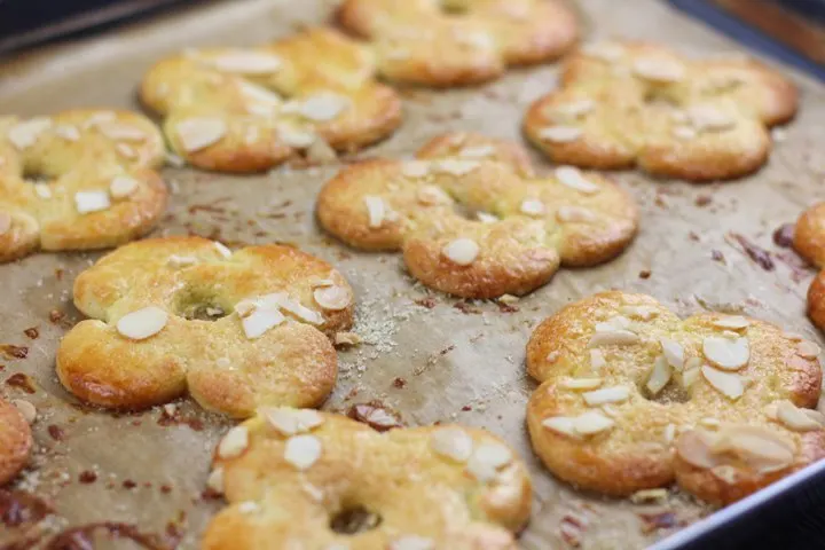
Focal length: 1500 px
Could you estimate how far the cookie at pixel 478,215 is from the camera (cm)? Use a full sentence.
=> The distance from the camera to the cookie at pixel 478,215 is 40.3cm.
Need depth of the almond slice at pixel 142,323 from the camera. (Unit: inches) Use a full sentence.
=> Seen from the camera, the almond slice at pixel 142,323 lies at a depth of 14.0in.
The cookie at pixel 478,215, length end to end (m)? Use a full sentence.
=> The true length of the cookie at pixel 478,215, not its pixel size, is 0.084m.
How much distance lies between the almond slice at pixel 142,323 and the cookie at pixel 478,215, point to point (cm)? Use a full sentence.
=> A string stretched from the almond slice at pixel 142,323 to the cookie at pixel 478,215 would measure 9.8cm.
